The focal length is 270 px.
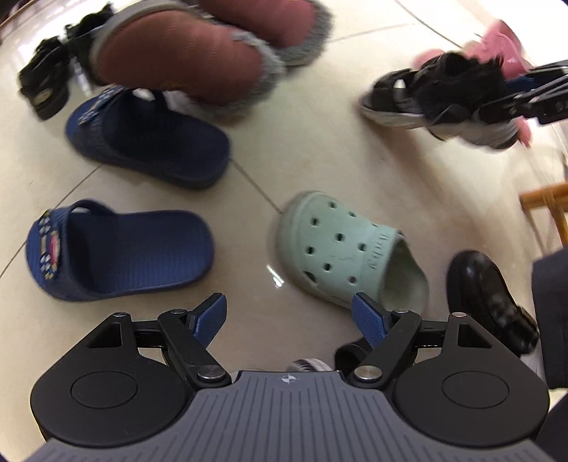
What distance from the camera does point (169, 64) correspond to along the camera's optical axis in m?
0.149

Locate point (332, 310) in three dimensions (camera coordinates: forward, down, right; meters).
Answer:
(0.235, 0.069, 0.038)

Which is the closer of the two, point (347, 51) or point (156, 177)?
point (156, 177)

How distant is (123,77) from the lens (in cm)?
14.1

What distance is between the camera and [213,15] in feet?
0.611

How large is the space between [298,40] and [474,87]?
0.605 feet

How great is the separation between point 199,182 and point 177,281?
0.082 meters

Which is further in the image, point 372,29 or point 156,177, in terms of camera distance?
point 372,29

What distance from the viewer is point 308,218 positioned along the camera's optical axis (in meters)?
0.208

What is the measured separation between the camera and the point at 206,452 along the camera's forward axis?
0.115ft

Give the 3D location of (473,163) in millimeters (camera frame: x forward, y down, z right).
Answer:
(355, -116, 299)

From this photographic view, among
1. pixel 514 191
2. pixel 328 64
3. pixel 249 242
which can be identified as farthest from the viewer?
pixel 514 191

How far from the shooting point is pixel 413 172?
306mm

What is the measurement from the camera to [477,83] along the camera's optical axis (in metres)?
0.157

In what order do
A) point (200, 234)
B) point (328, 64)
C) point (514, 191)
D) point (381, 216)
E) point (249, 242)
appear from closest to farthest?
point (200, 234) → point (249, 242) → point (381, 216) → point (328, 64) → point (514, 191)

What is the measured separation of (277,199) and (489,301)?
0.253m

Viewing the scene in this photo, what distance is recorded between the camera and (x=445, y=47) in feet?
1.579

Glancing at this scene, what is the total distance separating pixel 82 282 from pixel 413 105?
33.5 centimetres

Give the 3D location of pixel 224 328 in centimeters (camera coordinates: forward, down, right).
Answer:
(20.8, 7.8, -5.6)

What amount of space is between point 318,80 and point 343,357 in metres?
0.319

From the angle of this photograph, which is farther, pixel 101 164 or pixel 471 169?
pixel 471 169

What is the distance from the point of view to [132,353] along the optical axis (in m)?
0.062

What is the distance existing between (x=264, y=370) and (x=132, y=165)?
0.215 metres
